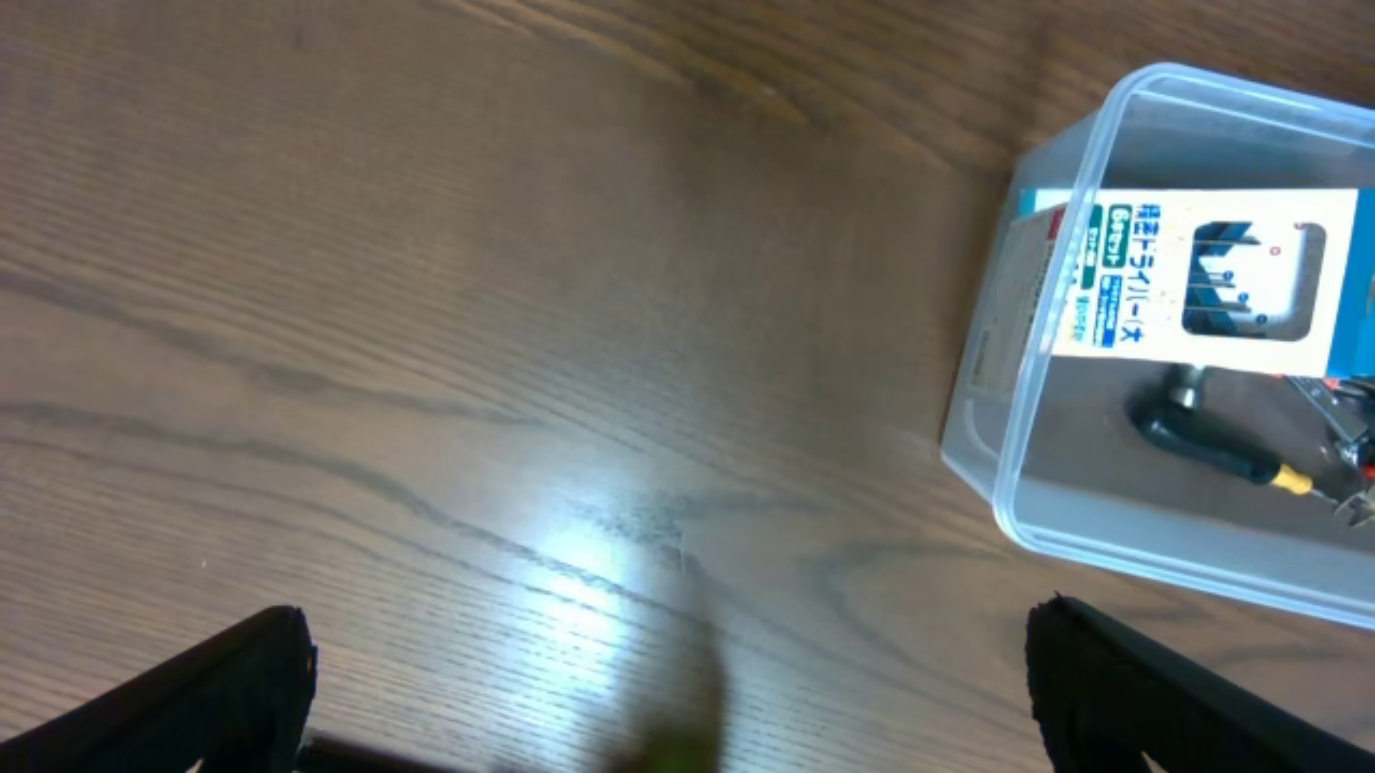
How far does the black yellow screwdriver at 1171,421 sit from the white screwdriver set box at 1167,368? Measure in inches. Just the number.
1.1
